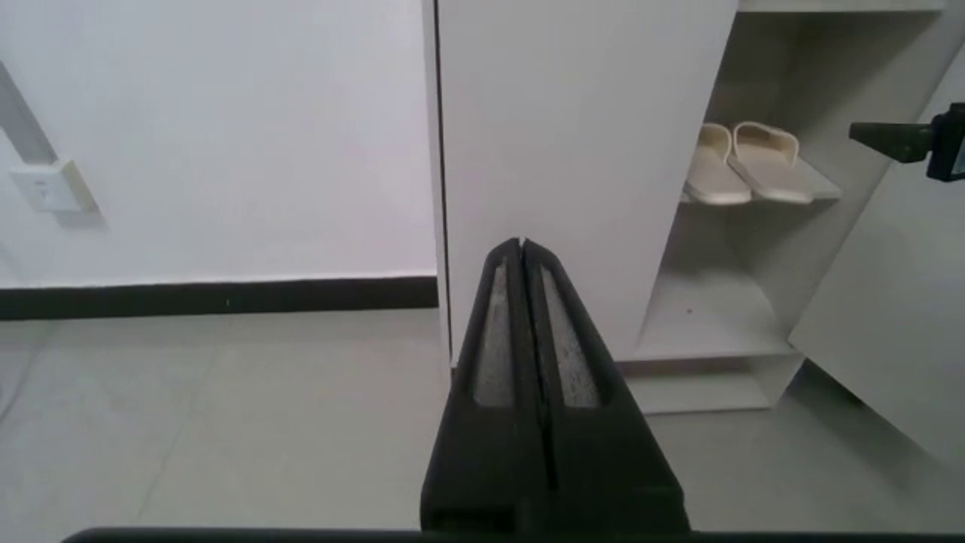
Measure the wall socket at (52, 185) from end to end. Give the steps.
Physical size ≈ 6.6 cm
Edge pixels: (50, 164), (56, 211)
Size in the image = √((56 - 50)² + (211 - 164)²) = 47 px
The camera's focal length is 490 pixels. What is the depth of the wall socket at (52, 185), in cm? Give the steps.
Distance = focal length × physical size / size in the image = 490 × 6.6 / 47 = 68.8 cm
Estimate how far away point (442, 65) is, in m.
0.376
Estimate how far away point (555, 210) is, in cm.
46.5
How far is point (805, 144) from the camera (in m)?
0.602
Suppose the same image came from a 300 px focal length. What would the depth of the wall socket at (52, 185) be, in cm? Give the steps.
Distance = focal length × physical size / size in the image = 300 × 6.6 / 47 = 42.1 cm
